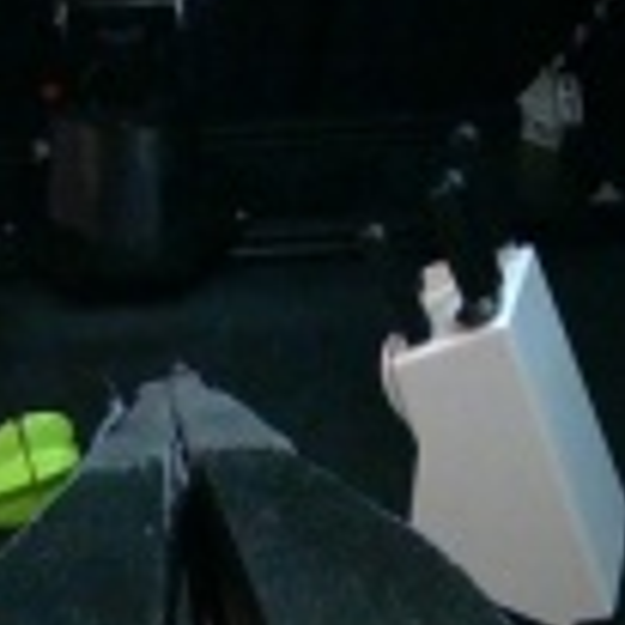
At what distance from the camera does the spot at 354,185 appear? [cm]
90.9cm
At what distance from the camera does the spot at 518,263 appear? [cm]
54.2cm
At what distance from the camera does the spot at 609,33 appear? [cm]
94.2cm
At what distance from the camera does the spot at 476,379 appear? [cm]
51.5cm
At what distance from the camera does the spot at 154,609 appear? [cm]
8.4cm
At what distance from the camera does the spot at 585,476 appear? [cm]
54.2cm
